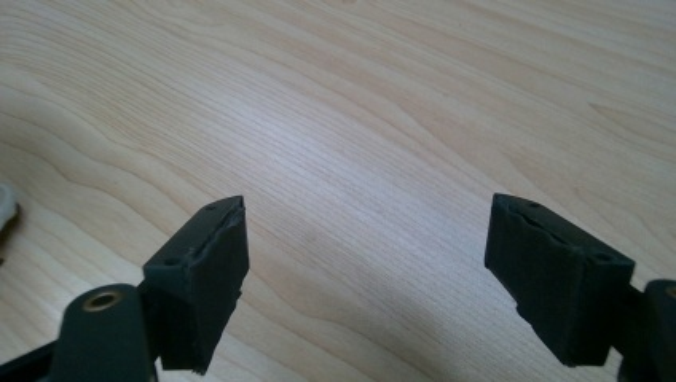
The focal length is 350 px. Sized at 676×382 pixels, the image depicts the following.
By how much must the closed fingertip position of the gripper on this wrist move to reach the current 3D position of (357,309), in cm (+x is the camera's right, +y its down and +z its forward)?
(-0.1, 4.1, 2.5)

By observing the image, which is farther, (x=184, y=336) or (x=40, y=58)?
(x=40, y=58)

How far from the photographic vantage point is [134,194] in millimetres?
164

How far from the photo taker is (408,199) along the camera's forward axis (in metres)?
0.160

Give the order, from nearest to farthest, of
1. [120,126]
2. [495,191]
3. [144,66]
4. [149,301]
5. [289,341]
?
1. [149,301]
2. [289,341]
3. [495,191]
4. [120,126]
5. [144,66]

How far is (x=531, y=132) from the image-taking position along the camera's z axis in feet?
0.574

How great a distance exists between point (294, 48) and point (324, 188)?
0.322ft

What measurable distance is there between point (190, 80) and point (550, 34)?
0.217m

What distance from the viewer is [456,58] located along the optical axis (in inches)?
7.91

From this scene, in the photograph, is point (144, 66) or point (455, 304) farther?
point (144, 66)

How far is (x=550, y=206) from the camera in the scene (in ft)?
0.514

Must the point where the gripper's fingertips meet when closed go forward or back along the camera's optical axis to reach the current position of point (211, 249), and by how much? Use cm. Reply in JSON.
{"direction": "back", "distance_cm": 3.9}

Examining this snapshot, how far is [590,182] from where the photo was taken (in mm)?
161

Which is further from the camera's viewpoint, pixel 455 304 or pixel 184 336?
pixel 455 304

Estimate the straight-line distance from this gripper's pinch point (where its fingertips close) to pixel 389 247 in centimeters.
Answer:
4.3

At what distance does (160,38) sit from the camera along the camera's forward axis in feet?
0.712

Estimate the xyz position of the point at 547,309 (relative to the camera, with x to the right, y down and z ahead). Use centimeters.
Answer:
(4.5, 2.6, 7.4)

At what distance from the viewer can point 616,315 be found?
0.216ft

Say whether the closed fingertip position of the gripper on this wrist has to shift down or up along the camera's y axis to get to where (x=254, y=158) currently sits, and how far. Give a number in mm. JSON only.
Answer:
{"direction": "up", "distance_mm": 23}

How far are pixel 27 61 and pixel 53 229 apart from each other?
126mm

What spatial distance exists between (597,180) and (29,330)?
252 millimetres

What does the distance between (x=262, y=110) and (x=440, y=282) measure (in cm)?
12.4

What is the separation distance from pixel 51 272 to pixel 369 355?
13.8cm

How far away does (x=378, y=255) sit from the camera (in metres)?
0.148

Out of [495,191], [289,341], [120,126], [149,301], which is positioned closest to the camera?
[149,301]

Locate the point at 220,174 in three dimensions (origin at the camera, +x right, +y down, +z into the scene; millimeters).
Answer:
(-57, -8, 168)

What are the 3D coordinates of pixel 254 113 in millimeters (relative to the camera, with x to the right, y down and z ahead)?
(-45, -41, 186)
